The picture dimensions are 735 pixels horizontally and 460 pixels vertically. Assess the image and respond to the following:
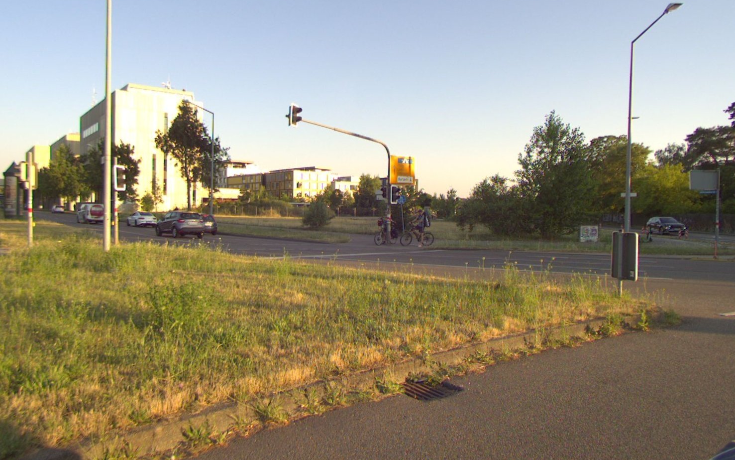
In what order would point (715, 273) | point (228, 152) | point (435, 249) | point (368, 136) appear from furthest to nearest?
point (228, 152)
point (368, 136)
point (435, 249)
point (715, 273)

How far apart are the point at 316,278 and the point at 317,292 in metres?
1.22

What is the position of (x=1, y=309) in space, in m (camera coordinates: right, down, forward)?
(-4.32, 0.91, 5.53)

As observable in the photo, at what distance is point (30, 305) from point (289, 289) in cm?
366

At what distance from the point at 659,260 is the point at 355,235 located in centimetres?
1802

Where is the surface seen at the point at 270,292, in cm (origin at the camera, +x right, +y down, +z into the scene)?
(-154, 95, 776)

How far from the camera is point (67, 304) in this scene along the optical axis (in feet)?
20.7

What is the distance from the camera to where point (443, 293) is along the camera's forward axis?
7.88 meters

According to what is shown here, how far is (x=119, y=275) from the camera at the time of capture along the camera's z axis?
9.02 metres

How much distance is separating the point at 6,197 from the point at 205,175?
18.2 metres

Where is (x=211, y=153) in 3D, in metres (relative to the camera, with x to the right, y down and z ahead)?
(-15.15, -7.11, 46.76)

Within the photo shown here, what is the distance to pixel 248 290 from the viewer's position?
789 centimetres

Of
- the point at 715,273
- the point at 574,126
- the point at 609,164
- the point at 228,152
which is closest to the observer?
the point at 715,273

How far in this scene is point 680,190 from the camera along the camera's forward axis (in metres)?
69.2

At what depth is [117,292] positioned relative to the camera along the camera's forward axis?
23.7 ft

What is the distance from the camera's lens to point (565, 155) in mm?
31628

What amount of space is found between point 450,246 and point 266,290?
1714 centimetres

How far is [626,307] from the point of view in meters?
7.56

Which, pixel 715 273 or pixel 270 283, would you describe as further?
pixel 715 273

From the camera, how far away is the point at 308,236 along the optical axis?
29085mm

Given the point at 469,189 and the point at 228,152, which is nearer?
the point at 469,189

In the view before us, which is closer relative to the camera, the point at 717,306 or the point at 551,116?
the point at 717,306

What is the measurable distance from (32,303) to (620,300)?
335 inches
